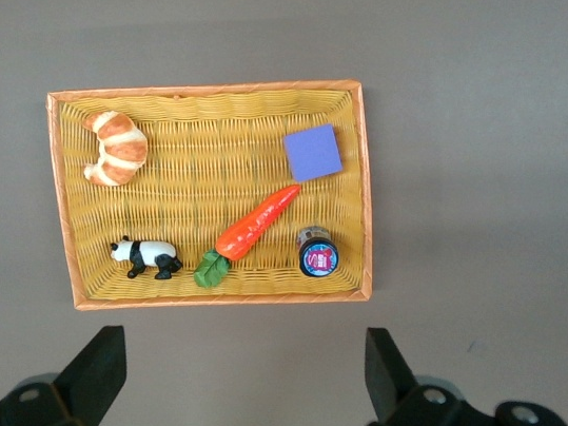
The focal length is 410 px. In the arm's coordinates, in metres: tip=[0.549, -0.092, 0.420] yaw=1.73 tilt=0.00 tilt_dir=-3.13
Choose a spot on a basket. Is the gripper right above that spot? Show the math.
Basket: at (217, 160)
Going straight down, the gripper lands at: (263, 218)
Offset right in the image ≈ -0.063 m
Offset up in the image ≈ 0.079 m
Image right, in the arm's axes = (cos(yaw), sin(yaw)) = (cos(1.73), sin(1.73)) = (-0.159, 0.987)
Image up, in the arm's axes = (-sin(yaw), cos(yaw)) = (-0.987, -0.159)
Move = offset right * image right + offset up * image up = -0.063 * (-0.159, 0.987) + 0.079 * (-0.987, -0.159) = (-0.068, -0.075) m
New position = tip + move = (0.549, -0.092) + (-0.068, -0.075) = (0.481, -0.167) m
Length of the move = sqrt((-0.068)^2 + (-0.075)^2) = 0.101 m
Lined up (within 0.02 m)? 0.101 >= 0.02, so no
